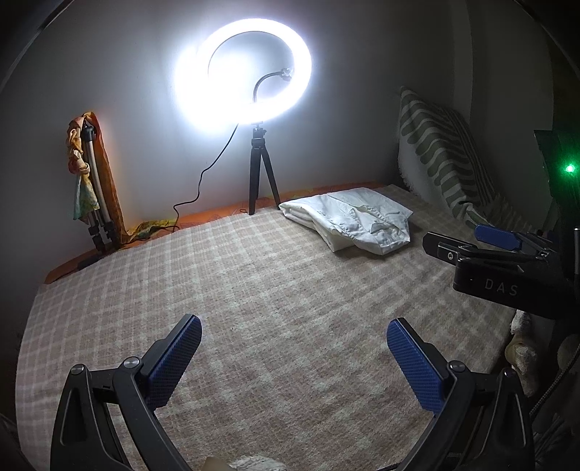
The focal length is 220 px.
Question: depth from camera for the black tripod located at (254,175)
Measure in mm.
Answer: The camera is 503 millimeters from the black tripod located at (254,175).

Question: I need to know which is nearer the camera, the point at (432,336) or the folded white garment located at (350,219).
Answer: The point at (432,336).

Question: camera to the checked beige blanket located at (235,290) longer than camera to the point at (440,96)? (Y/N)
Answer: N.

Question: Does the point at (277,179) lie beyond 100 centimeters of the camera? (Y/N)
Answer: N.

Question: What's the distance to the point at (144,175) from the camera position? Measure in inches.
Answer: Depth: 17.1 inches.

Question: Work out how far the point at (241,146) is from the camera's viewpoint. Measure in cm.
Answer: The depth is 50.0 centimeters.

